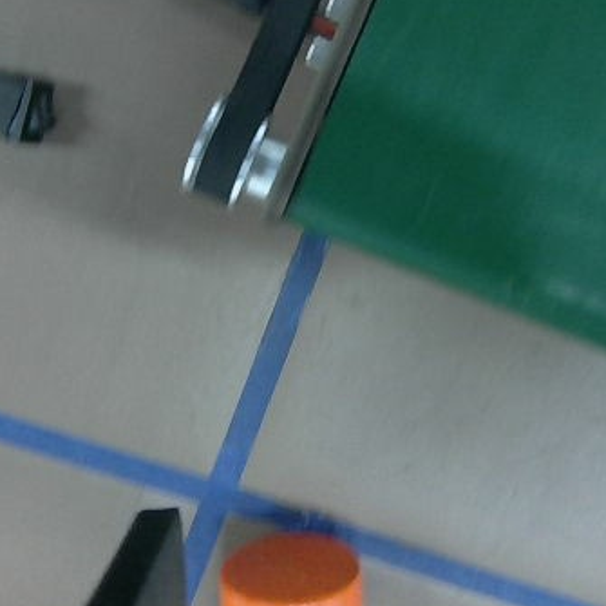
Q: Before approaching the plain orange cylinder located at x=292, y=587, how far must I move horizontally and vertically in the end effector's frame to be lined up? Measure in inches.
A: 1.4 left, 2.6 down
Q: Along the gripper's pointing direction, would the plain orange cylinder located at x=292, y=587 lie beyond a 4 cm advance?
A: yes
